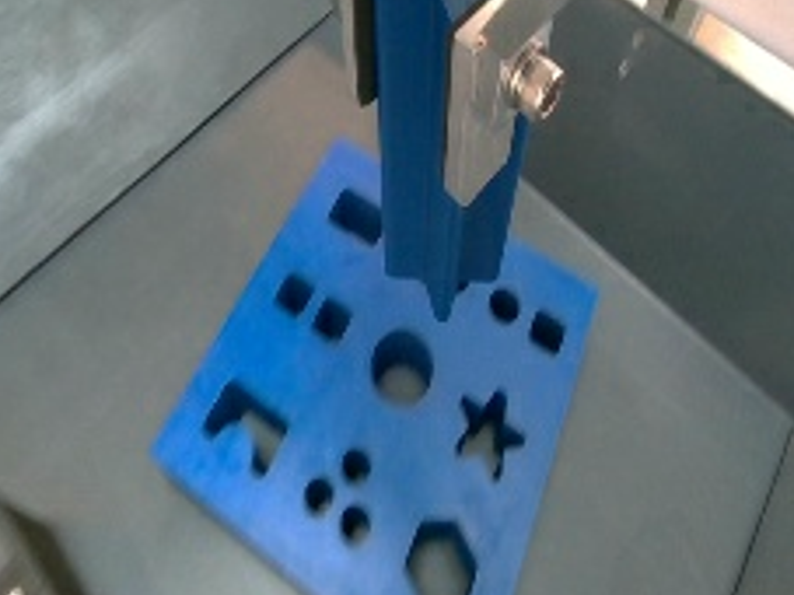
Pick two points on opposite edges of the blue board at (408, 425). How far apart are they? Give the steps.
Physical size ~ 22.8 cm
Edges: (227, 319), (538, 501)
Apparent size = sqrt((538 - 227)**2 + (501 - 319)**2) = 360 px
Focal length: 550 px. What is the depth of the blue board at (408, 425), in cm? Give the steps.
Depth = focal length * physical size / apparent size = 550 * 22.8 / 360 = 34.8 cm
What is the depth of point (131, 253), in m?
0.467
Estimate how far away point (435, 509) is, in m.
0.335
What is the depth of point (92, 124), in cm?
47.4
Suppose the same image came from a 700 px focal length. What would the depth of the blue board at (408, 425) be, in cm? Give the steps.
Depth = focal length * physical size / apparent size = 700 * 22.8 / 360 = 44.3 cm
